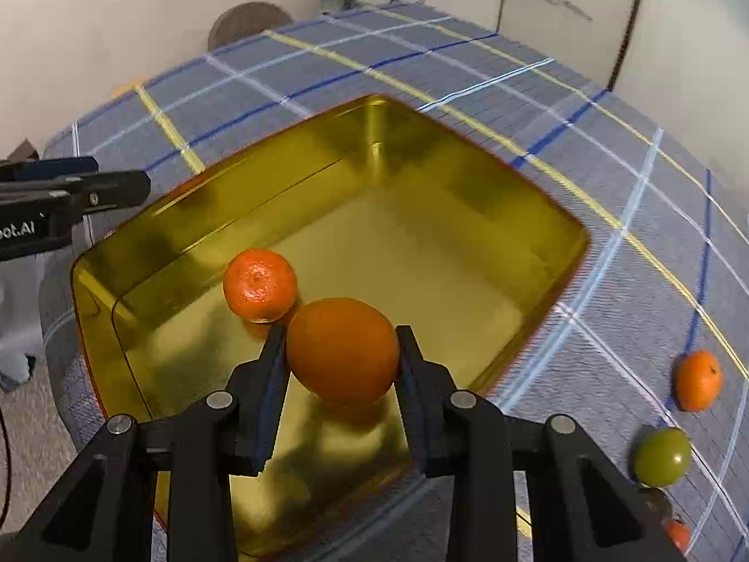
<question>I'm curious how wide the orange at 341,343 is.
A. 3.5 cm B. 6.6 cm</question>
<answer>A</answer>
